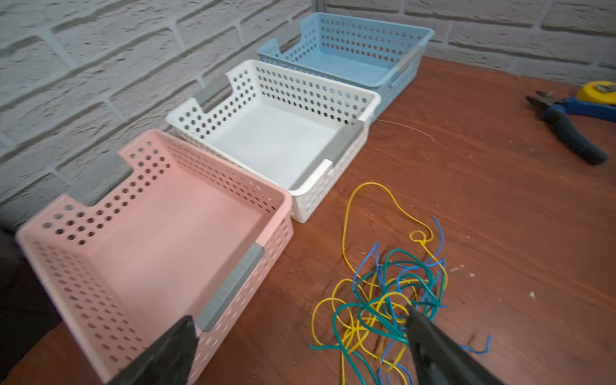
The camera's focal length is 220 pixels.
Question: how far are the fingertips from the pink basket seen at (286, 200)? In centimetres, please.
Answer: roughly 15.1 cm

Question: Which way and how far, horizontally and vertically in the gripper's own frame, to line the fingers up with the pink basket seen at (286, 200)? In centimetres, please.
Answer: 1.9 cm left, 2.1 cm down

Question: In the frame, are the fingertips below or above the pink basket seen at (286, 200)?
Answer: below

